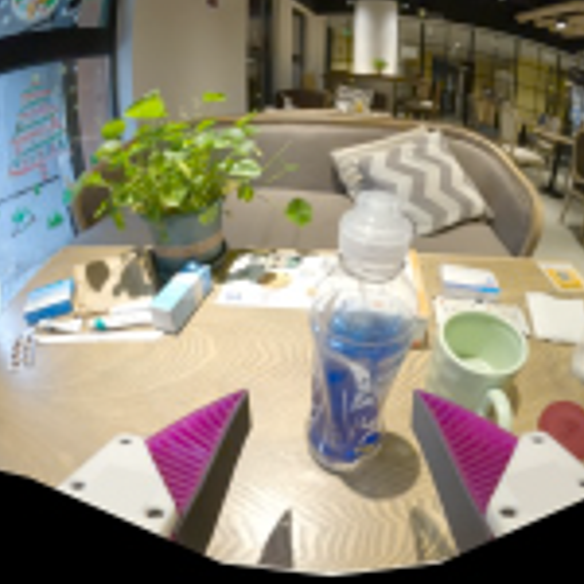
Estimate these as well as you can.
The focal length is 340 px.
Could you work out the distance between the round wooden table @ (130,379) and the grey sofa @ (305,169)?
1: 33.3 centimeters
2: 64.5 centimeters
3: 125.1 centimeters
3
Can you estimate how far the green cup @ (480,352) is from the blue book @ (52,301)?
1: 39.9 centimeters
2: 63.3 centimeters
3: 25.1 centimeters
2
So how far is the potted green plant @ (169,177) from the red saucer @ (566,430)?
1: 60.1 centimeters
2: 180.1 centimeters
3: 104.0 centimeters
1
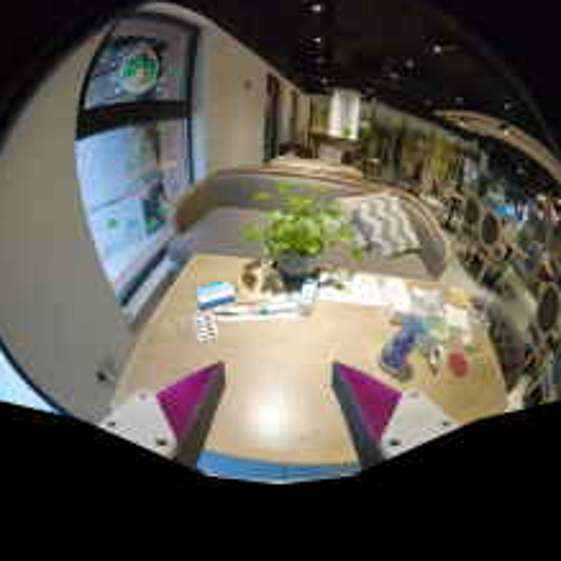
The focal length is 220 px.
Could you work out the distance between the grey sofa @ (429,234) and point (257,113)?
1: 183.8 centimeters
2: 277.2 centimeters
2
Can you estimate how far the round wooden table @ (275,367) is from the potted green plant @ (300,234)?
1: 35.3 centimeters
2: 24.1 centimeters
3: 16.4 centimeters
4: 11.2 centimeters
1
So how far is point (313,380) from the pale green cup @ (436,324)?
1: 68.4 centimeters
2: 24.3 centimeters
3: 14.5 centimeters
4: 40.8 centimeters
4
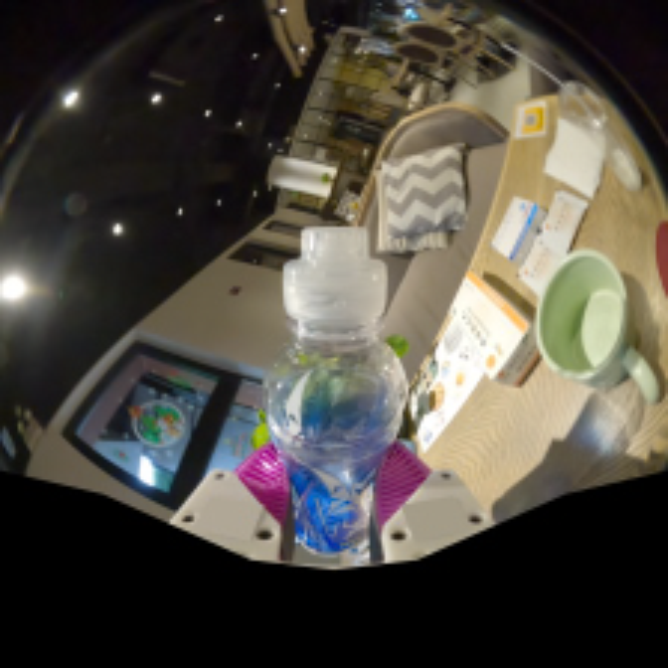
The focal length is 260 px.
Could you work out the distance between the table @ (508,439) and point (314,180)?
1: 220.3 centimeters
2: 518.1 centimeters
3: 794.5 centimeters
4: 337.8 centimeters
2
Can you estimate how far point (228,272) is from point (222,251)?
1: 48.9 centimeters
2: 82.1 centimeters
2
So how far is point (263,216) from point (430,153)?
1: 508.0 centimeters
2: 896.5 centimeters
1
